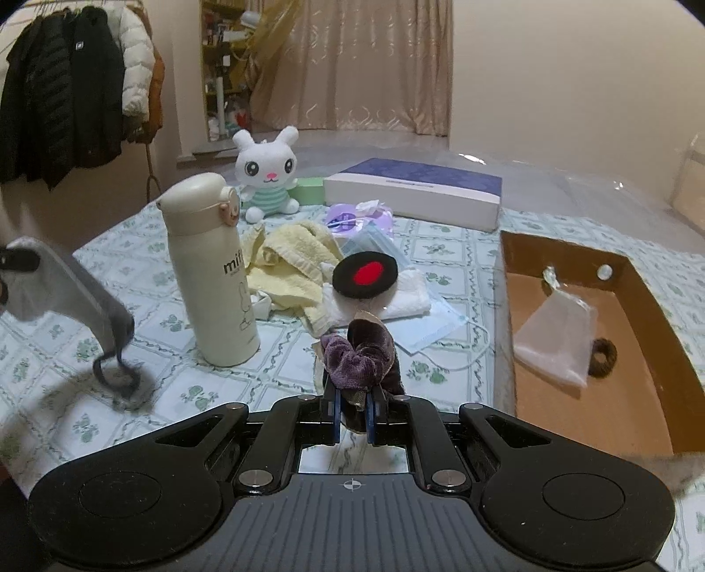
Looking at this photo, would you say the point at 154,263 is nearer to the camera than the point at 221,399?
no

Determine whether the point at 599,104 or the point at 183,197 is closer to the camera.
the point at 183,197

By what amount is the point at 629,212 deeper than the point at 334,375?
61.9 cm

